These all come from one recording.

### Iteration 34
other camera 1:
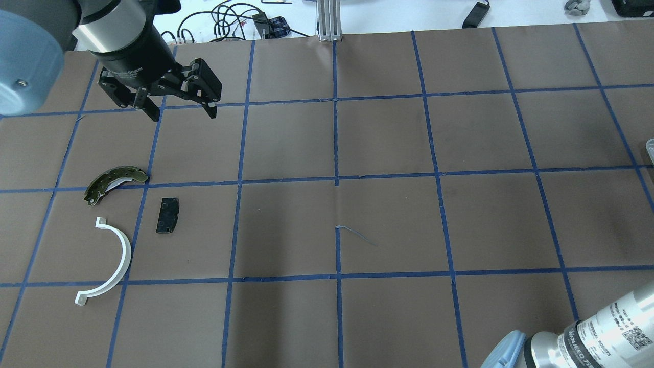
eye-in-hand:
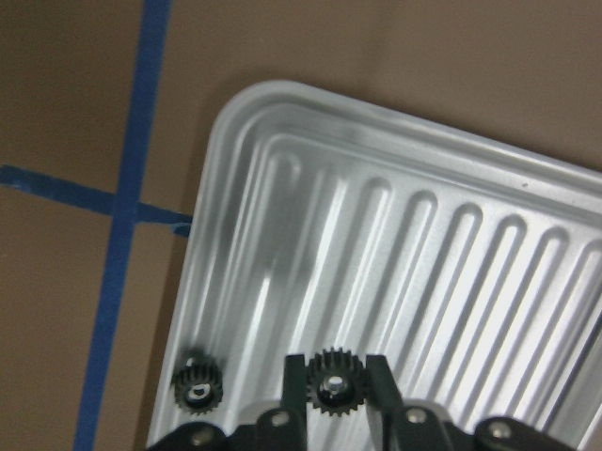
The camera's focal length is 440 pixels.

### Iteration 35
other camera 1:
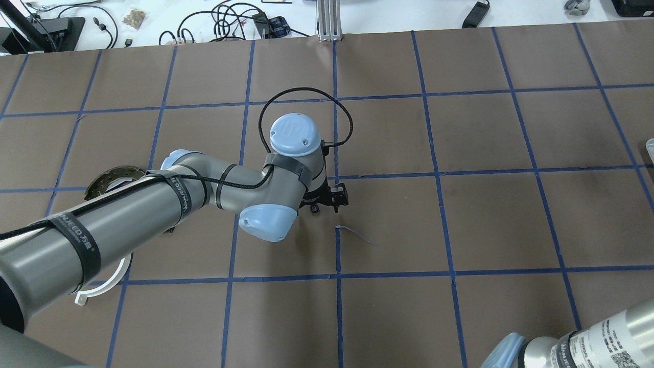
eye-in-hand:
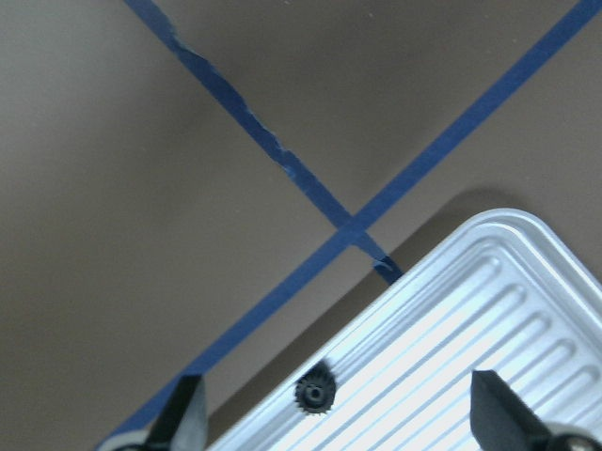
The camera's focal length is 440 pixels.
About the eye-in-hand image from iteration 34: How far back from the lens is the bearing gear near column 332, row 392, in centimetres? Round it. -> 15 centimeters
